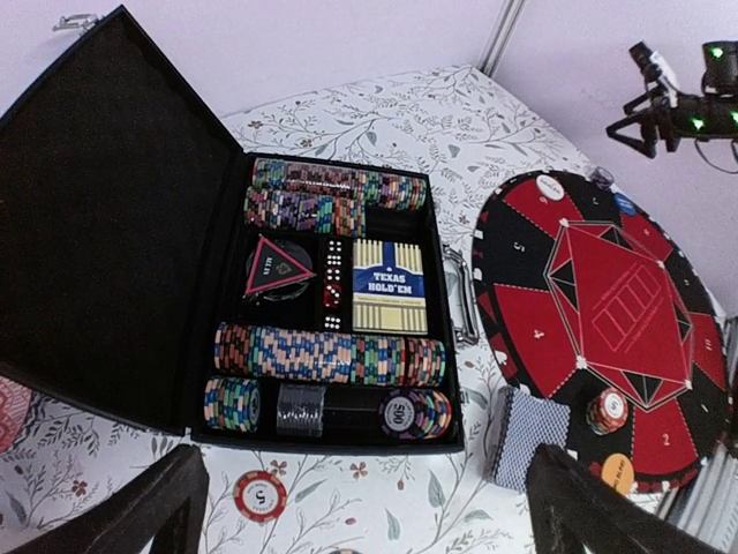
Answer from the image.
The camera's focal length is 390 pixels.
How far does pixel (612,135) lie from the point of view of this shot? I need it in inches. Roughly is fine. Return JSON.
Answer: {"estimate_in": 18}
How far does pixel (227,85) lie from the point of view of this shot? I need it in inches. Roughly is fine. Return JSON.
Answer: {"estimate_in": 17}
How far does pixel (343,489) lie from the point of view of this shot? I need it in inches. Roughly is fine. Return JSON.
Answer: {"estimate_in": 11}
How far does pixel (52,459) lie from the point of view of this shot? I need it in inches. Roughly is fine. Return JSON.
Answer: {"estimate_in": 9}
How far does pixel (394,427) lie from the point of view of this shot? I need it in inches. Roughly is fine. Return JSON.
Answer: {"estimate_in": 11}
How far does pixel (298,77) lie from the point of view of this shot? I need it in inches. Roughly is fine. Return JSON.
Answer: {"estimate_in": 20}
